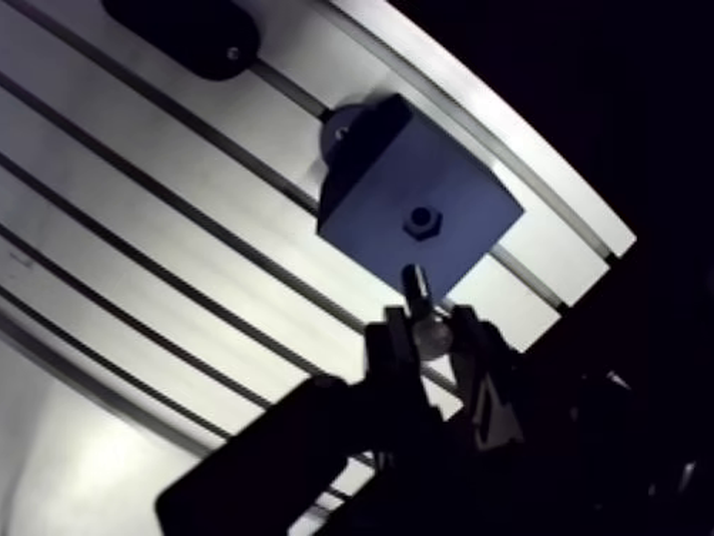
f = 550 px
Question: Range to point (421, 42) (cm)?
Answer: 28.9 cm

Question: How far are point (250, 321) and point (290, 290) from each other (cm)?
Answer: 3.8 cm

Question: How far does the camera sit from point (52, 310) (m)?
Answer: 0.363 m

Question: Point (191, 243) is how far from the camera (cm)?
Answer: 34.2 cm

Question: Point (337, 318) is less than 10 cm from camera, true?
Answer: no

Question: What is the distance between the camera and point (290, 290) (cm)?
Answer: 36.0 cm

